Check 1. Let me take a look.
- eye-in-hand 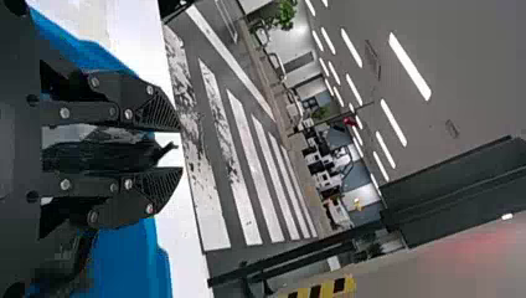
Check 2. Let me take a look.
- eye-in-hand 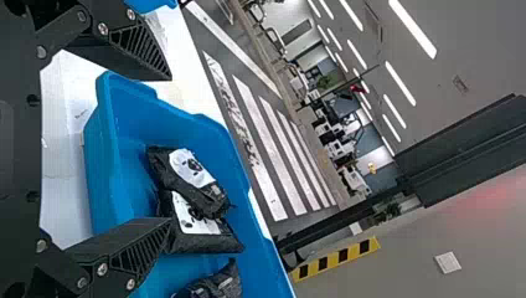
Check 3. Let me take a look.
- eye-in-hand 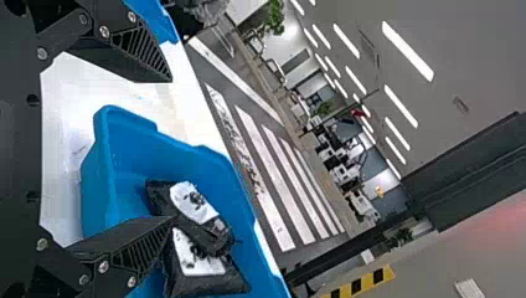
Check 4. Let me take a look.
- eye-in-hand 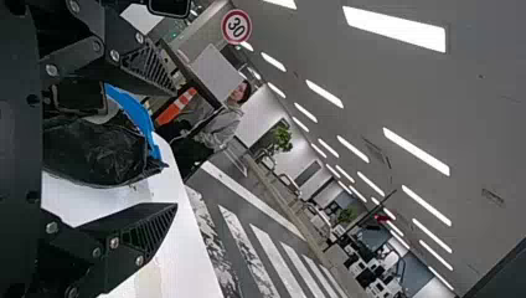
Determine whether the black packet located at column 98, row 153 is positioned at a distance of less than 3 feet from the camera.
yep

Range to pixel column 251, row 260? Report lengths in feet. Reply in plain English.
The depth is 9.8 feet.

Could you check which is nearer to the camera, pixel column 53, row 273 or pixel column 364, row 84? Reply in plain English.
Pixel column 53, row 273 is closest.

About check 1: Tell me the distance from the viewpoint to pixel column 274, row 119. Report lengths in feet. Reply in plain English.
Pixel column 274, row 119 sits about 23.6 feet away.

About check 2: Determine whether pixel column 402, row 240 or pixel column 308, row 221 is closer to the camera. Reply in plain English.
Pixel column 402, row 240 sits closer.

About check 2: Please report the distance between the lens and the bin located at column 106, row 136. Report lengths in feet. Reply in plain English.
Looks like 0.8 feet.

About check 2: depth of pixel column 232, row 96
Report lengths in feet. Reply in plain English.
11.5 feet, roughly.

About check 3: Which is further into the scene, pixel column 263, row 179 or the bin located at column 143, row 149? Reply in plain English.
Pixel column 263, row 179 is the farther one.

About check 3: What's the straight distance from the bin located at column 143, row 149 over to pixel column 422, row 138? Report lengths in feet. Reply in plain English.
That's roughly 23.0 feet.

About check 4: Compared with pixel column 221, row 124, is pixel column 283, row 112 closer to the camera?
nope

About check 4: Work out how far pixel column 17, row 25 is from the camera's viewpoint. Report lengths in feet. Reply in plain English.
0.3 feet from the camera.

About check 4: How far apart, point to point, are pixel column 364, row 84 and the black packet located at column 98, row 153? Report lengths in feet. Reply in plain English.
About 14.0 feet.

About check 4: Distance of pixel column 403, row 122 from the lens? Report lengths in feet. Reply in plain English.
13.3 feet from the camera.

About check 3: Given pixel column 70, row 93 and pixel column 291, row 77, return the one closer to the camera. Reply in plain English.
Pixel column 70, row 93 is nearer the lens.

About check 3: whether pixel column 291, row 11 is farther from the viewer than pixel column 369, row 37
yep

